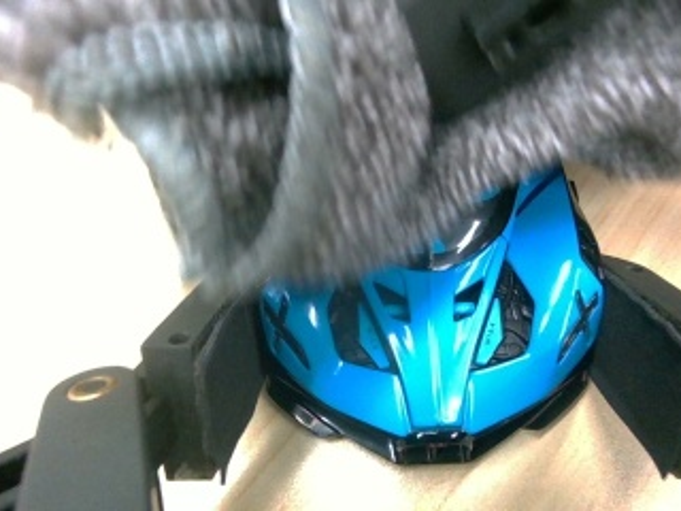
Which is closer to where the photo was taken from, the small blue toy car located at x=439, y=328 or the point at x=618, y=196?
the small blue toy car located at x=439, y=328
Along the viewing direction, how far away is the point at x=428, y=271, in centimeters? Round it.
8cm
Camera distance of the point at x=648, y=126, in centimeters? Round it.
6cm
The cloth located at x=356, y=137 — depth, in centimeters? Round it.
5cm
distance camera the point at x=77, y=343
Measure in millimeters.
112mm
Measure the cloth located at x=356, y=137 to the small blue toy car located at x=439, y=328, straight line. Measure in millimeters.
37mm
